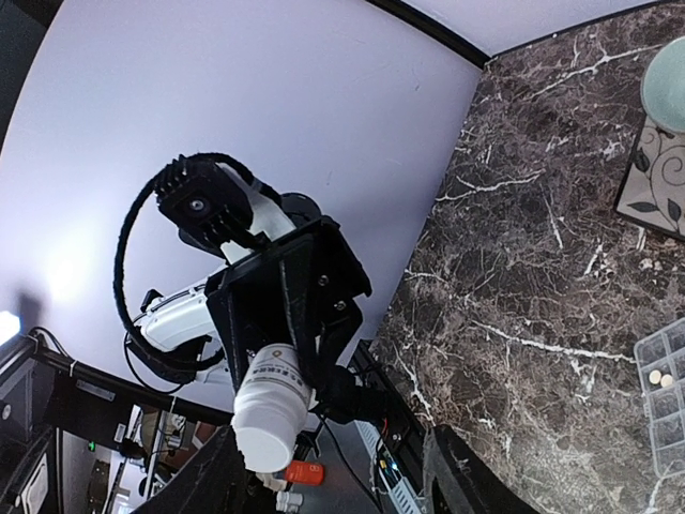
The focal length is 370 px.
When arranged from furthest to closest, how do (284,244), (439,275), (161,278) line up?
1. (161,278)
2. (439,275)
3. (284,244)

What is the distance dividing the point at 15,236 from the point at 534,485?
3.302 ft

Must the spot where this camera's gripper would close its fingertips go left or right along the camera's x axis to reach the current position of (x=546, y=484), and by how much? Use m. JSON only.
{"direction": "right", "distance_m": 0.223}

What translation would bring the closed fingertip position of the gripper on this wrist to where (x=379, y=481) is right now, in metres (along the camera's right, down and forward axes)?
(0.080, 0.332, 0.454)

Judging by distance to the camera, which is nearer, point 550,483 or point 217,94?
point 550,483

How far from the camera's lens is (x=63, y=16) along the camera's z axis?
526mm

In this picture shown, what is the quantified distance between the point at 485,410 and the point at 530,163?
36.4cm

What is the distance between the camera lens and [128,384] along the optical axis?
2.350 feet

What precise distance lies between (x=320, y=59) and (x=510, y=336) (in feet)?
2.052

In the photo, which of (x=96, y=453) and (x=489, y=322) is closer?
(x=489, y=322)

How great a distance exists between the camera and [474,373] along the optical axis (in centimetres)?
46.3

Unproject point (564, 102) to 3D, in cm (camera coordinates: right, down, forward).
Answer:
(35.2, -23.6, 44.5)

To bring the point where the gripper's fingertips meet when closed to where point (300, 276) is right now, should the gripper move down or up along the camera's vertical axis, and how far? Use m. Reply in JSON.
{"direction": "up", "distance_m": 0.042}

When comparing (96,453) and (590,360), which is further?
(96,453)

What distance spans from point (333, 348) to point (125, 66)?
72.0cm

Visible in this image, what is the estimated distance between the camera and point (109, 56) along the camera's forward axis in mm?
577

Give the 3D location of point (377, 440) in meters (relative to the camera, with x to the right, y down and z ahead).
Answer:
(0.080, 0.328, 0.600)

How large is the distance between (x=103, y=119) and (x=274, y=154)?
0.368 meters

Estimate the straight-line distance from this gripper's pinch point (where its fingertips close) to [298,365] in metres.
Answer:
0.080

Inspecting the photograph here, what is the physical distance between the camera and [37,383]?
332.9 centimetres

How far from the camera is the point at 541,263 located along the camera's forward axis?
420 millimetres

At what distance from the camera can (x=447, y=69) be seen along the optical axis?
74.6cm

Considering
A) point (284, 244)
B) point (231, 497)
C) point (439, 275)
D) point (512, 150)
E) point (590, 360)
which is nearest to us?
point (231, 497)

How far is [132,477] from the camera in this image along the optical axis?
3.093 metres

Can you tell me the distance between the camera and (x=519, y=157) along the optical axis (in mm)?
519

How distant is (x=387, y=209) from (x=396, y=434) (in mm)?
455

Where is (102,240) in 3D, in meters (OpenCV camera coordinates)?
(-0.474, -0.036, 0.653)
